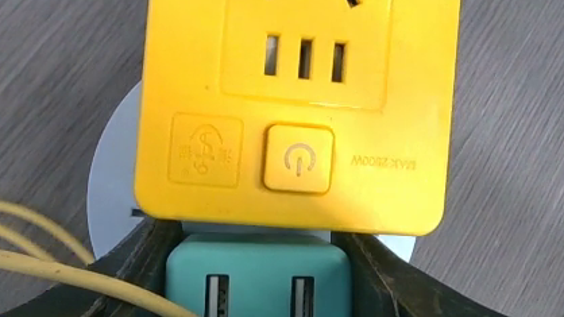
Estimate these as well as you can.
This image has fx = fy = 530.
Prompt: does the plug @ (300, 72) fall within 5.7 inches of gripper tips
A) Yes B) No
Response: A)

Prompt: Hey, is the teal USB charger @ (275, 292) within 1 inch of your fingertips right now?
A) Yes B) No
Response: B)

